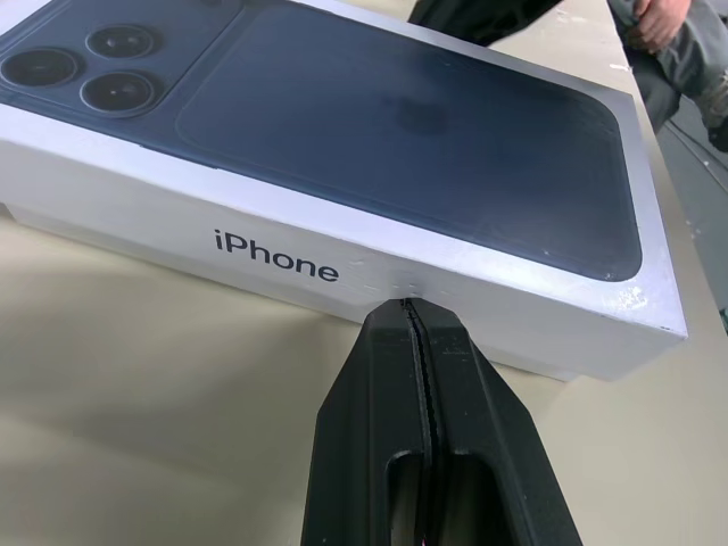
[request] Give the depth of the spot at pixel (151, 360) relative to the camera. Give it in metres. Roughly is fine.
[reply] approximately 0.10 metres
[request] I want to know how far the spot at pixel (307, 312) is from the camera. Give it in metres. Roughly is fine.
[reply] approximately 0.11 metres
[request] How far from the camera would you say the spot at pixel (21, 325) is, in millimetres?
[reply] approximately 102 millimetres
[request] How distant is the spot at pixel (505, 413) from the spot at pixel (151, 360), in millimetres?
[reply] approximately 81 millimetres
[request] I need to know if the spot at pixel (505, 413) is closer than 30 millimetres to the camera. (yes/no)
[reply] no
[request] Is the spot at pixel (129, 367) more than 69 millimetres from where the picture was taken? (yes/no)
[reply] yes
